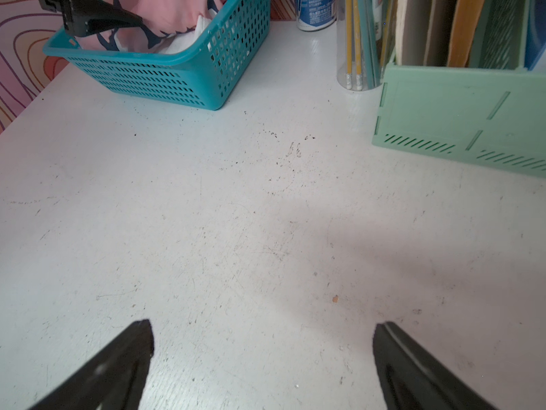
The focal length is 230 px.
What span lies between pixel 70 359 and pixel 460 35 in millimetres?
438

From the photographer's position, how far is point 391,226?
0.734 ft

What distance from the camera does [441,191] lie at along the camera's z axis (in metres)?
0.226

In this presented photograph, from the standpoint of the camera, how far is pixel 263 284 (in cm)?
22.8

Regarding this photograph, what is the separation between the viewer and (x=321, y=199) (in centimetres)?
25.3

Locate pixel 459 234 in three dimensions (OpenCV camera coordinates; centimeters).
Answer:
(16.6, 2.4, 20.7)

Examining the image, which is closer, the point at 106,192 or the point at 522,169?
the point at 522,169

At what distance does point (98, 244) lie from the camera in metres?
0.298

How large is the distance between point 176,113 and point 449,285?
1.361 ft

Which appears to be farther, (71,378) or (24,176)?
(24,176)

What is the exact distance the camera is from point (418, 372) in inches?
2.75

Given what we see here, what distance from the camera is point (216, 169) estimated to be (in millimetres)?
308

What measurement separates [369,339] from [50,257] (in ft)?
1.327

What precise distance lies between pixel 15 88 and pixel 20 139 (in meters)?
0.170

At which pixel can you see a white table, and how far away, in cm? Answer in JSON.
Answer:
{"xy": [234, 213], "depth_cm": 27.2}

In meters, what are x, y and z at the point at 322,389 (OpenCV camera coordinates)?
(0.039, 0.136, 0.183)

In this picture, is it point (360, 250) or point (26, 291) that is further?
point (26, 291)

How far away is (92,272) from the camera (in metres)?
0.282
